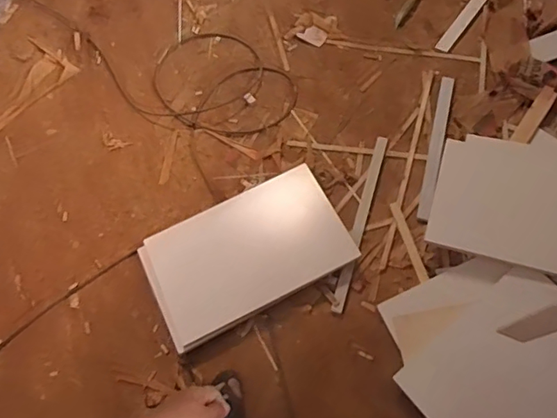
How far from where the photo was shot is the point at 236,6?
194.1cm

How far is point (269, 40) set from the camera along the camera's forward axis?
1847mm

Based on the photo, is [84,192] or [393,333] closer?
[393,333]

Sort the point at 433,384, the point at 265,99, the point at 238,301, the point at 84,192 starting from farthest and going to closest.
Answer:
the point at 265,99 → the point at 84,192 → the point at 238,301 → the point at 433,384

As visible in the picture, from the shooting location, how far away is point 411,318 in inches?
52.54

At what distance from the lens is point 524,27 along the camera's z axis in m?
1.649

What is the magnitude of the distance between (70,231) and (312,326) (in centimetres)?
78.2

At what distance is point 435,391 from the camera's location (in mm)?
1248

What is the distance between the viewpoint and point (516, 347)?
121.0cm

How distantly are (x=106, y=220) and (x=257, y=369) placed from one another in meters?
0.643

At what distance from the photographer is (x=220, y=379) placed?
4.421 feet

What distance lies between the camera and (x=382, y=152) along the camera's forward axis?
62.41 inches

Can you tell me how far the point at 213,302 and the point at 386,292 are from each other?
49.1 centimetres

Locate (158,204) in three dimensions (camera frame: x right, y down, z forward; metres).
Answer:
(-0.371, -0.013, 1.561)

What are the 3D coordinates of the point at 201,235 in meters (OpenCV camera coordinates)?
(-0.232, 0.081, 1.518)

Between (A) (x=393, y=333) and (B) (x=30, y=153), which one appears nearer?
(A) (x=393, y=333)

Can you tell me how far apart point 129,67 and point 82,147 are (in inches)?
14.07

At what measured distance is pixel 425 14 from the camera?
1850mm

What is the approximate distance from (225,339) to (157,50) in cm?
109.8

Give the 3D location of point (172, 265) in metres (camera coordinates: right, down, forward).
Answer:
(-0.311, 0.167, 1.482)

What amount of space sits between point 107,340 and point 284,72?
3.473ft

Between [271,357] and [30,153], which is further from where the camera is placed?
[30,153]

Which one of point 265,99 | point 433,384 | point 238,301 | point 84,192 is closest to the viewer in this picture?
point 433,384
